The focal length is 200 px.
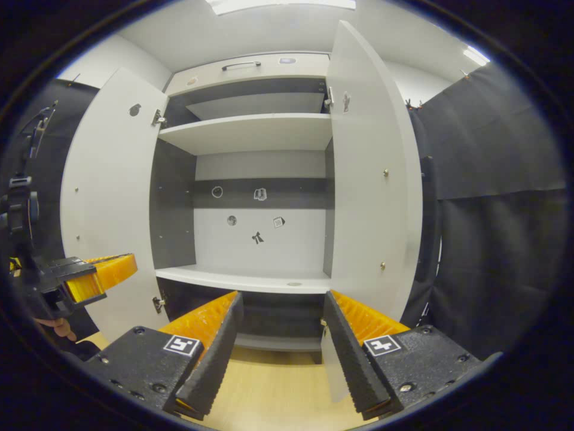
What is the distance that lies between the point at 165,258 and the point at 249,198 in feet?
1.23

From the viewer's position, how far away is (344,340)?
0.08 meters

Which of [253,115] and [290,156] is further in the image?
[290,156]

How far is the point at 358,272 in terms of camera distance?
0.765ft

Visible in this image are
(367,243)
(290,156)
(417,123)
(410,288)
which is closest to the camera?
(410,288)

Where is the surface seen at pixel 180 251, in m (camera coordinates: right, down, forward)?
(-0.375, 0.141, 0.590)

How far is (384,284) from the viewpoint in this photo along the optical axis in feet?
0.50

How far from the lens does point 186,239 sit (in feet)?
2.08

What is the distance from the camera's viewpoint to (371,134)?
0.603 feet

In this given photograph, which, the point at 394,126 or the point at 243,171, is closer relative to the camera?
the point at 394,126

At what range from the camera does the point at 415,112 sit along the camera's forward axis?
88.9cm

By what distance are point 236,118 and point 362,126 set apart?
1.018 ft

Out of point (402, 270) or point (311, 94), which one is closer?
point (402, 270)

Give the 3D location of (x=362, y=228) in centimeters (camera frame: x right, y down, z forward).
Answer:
(9.6, 1.8, 23.2)

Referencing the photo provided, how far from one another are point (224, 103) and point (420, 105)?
123.4cm

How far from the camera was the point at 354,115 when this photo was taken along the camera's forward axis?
0.752 ft

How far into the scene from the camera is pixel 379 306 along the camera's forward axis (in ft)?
0.50

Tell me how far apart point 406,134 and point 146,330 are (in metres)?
0.23

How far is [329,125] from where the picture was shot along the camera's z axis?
0.42 m

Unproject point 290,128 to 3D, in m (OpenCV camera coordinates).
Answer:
(0.011, -0.255, 0.449)

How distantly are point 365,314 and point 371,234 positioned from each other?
11.9 centimetres

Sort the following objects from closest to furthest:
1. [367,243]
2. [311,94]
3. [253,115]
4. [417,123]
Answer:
1. [367,243]
2. [253,115]
3. [311,94]
4. [417,123]

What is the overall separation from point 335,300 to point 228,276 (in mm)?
449
